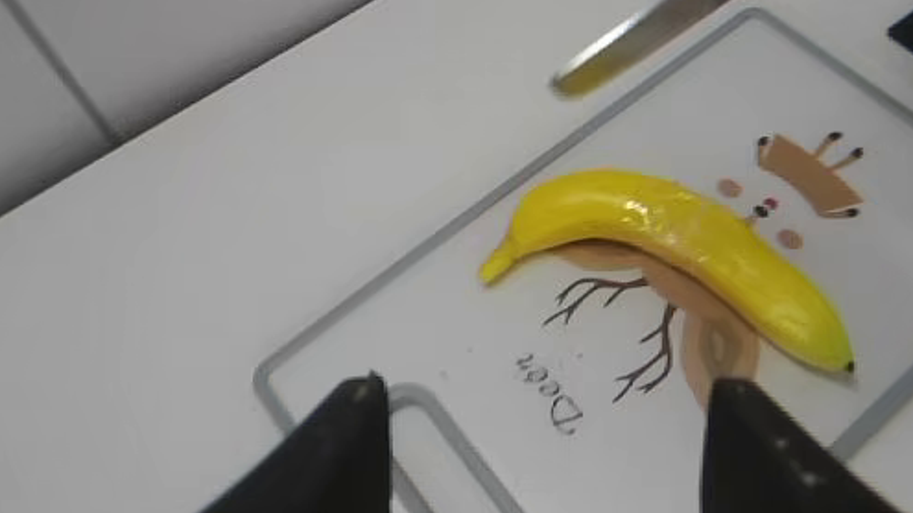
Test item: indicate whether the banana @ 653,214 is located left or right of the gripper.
The banana @ 653,214 is positioned to the gripper's right.
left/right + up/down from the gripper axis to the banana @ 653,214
The in-plane displacement from the gripper axis to the banana @ 653,214 amounts to 5.9 cm to the right and 9.0 cm down.
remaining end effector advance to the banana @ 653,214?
In the pointing direction, the distance still to close between the jaws and the banana @ 653,214 is 32.5 cm.
